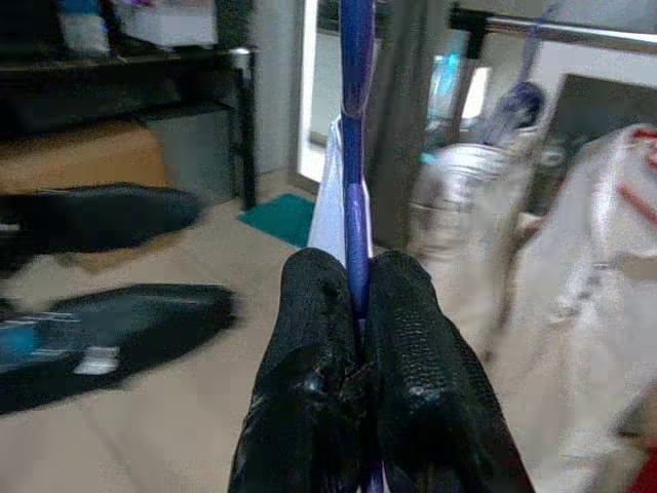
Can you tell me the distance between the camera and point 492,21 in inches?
19.02

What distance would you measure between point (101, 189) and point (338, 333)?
0.13 m

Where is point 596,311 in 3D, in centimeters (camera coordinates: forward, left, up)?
(50.2, -32.5, -8.6)

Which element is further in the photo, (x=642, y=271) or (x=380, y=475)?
(x=642, y=271)

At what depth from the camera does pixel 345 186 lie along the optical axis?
92 millimetres

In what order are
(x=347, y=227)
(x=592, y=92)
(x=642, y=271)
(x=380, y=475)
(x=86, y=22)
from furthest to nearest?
(x=86, y=22) → (x=592, y=92) → (x=642, y=271) → (x=347, y=227) → (x=380, y=475)

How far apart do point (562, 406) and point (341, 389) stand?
24.88 inches

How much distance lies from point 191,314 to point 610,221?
0.53m

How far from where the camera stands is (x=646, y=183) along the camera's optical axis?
0.45 metres

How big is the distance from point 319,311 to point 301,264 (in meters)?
0.02

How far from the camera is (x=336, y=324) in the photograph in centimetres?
6.9

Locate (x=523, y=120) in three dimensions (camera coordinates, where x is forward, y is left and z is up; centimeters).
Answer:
(53.7, -25.1, 15.7)

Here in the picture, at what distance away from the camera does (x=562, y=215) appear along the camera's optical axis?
0.54 metres

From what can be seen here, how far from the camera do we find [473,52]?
504 mm

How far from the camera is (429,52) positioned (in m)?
1.14

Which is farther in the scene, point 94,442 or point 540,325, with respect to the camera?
point 94,442

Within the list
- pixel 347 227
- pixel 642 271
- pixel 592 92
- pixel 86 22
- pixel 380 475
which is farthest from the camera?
pixel 86 22

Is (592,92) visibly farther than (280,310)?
Yes

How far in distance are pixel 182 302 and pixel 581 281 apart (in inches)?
21.33

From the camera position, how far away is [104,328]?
0.331 ft

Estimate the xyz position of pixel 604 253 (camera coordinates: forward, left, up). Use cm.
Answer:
(48.9, -32.5, -1.4)

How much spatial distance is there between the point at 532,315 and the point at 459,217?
0.703ft

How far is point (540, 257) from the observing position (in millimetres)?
567
